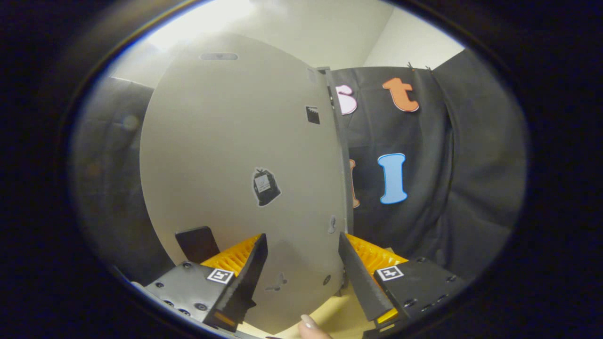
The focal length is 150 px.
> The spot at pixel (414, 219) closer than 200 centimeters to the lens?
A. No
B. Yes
B. Yes
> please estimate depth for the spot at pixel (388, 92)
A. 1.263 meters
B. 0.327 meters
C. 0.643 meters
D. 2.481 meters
C. 0.643 meters
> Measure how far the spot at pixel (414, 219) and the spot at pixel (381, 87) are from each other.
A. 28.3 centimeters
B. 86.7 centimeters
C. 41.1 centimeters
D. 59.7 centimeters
B. 86.7 centimeters
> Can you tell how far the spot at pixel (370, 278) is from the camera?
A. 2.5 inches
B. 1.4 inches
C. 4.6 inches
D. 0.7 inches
A. 2.5 inches
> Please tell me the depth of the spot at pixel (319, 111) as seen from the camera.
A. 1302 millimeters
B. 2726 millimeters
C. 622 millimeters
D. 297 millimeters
D. 297 millimeters
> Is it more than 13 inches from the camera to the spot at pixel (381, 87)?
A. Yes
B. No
A. Yes
